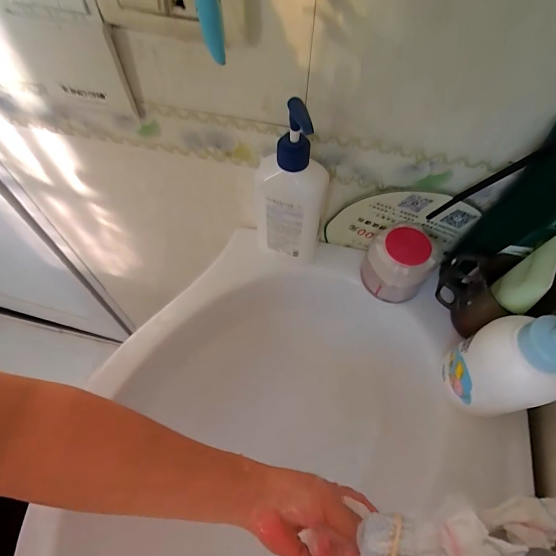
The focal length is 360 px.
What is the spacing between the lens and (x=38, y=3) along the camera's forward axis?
277 mm

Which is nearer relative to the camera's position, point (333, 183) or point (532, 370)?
point (532, 370)

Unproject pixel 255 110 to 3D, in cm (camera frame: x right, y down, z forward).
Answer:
(-2.1, -15.5, 33.4)

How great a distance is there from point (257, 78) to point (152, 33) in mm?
89

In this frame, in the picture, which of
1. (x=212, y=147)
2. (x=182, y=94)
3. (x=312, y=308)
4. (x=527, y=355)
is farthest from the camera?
(x=312, y=308)

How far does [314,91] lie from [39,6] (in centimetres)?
22.4

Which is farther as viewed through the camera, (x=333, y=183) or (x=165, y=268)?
(x=165, y=268)

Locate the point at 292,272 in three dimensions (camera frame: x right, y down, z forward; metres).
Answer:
(0.018, -0.007, 0.457)

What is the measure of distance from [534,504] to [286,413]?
278 millimetres

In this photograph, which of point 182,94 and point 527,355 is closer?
point 527,355

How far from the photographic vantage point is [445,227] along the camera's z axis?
1.335ft

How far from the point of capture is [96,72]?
0.319 meters

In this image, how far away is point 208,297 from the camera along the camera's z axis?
17.56 inches

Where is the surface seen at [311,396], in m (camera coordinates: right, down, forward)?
(0.045, 0.162, 0.493)

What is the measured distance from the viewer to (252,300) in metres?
0.459

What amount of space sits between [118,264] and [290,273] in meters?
0.385

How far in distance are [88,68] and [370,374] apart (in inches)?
18.11

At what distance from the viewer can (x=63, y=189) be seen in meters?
0.507

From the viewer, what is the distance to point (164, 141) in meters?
0.390

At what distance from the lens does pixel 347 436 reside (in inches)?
19.70

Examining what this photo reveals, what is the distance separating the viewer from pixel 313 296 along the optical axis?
0.465m

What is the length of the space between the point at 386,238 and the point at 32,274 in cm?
82.8

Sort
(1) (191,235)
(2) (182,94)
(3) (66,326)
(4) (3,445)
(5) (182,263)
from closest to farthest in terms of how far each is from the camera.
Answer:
(4) (3,445) < (2) (182,94) < (1) (191,235) < (5) (182,263) < (3) (66,326)
